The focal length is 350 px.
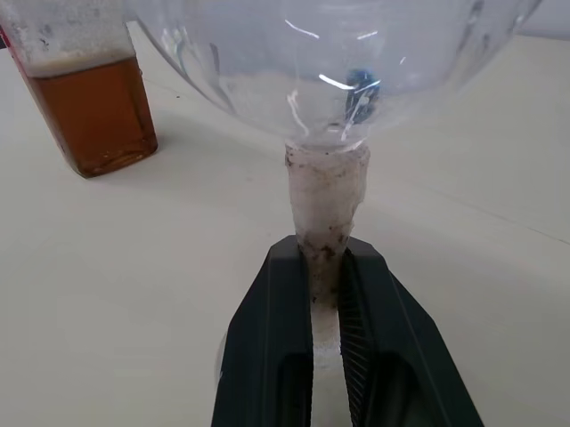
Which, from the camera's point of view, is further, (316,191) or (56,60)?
(56,60)

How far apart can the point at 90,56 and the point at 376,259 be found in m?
0.20

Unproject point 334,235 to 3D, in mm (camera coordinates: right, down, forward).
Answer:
(12, 5, 77)

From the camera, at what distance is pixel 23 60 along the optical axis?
18.3cm

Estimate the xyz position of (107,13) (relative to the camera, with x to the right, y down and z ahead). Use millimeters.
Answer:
(-93, -109, 189)

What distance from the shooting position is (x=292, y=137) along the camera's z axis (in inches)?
2.86

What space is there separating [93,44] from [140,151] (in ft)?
0.22

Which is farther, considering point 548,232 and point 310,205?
point 548,232

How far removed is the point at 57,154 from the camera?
0.26 m

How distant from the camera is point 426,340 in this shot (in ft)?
0.20

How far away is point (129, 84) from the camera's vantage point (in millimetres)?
214

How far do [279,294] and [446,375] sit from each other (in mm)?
32

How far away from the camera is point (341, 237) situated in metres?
0.08

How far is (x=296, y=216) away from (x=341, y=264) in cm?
1.7

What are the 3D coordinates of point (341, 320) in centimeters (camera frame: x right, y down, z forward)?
(1.5, 2.5, 8.2)

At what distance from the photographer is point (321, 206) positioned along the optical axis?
73mm

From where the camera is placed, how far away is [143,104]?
0.22m

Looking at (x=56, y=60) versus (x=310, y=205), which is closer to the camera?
(x=310, y=205)

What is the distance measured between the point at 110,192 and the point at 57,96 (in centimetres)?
6.1

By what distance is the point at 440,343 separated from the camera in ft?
0.20
